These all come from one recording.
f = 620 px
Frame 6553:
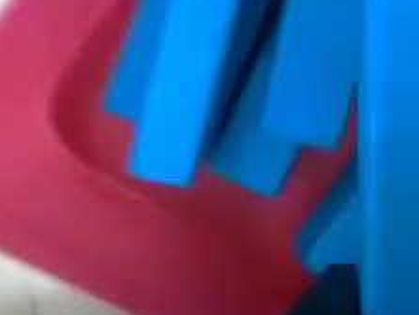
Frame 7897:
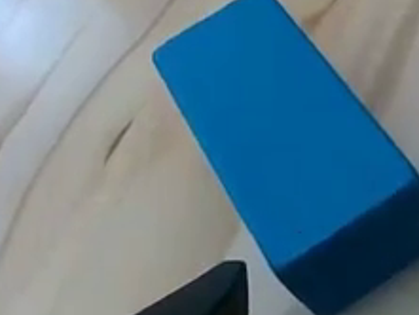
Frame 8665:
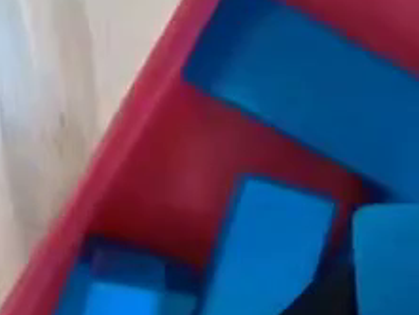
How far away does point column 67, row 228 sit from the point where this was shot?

169 mm

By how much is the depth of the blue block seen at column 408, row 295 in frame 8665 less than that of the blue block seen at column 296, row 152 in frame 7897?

31 mm

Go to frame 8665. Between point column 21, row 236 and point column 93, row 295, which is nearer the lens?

point column 93, row 295

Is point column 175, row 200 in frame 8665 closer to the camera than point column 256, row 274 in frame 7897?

no

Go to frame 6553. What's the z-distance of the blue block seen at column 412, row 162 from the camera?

79 mm

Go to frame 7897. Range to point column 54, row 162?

173 mm

